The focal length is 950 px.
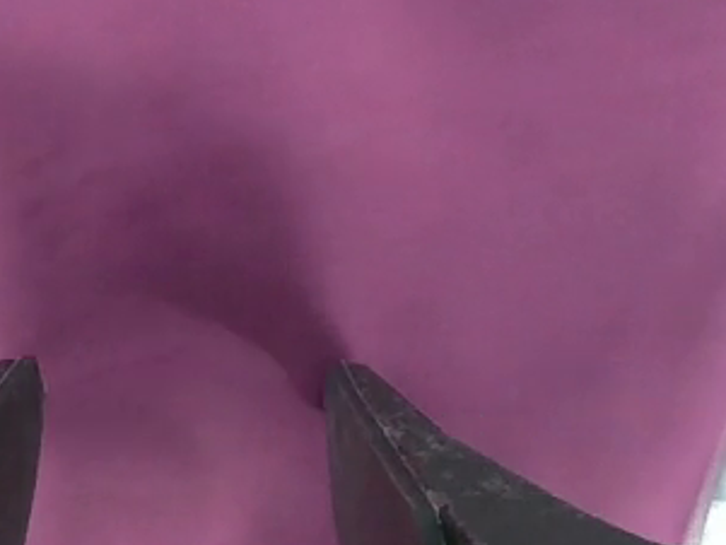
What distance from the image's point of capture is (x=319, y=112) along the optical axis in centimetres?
14.6

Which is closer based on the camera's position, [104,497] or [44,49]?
[44,49]

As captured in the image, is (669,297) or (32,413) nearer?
(32,413)

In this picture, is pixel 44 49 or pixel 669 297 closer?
pixel 44 49

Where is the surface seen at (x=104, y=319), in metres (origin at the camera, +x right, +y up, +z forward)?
(-0.044, -0.008, 0.156)

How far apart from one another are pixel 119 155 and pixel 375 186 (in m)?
0.041

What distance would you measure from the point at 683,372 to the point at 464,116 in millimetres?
61

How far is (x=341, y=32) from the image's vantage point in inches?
5.57

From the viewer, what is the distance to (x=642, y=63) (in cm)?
14.9

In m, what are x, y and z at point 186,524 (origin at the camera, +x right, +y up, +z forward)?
(-0.034, -0.048, 0.177)

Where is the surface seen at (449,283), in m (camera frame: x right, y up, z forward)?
(0.014, -0.002, 0.160)

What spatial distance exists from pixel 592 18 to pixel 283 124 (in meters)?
0.048

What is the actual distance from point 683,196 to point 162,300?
0.085m

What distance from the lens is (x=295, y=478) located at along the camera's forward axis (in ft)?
0.575

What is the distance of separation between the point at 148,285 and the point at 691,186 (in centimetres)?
8.8

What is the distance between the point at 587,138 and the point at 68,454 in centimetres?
10.4

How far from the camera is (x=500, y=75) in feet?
0.482

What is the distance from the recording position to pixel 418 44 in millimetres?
143

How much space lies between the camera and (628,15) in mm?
146

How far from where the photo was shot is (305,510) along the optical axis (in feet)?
0.586

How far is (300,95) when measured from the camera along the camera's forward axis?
144mm
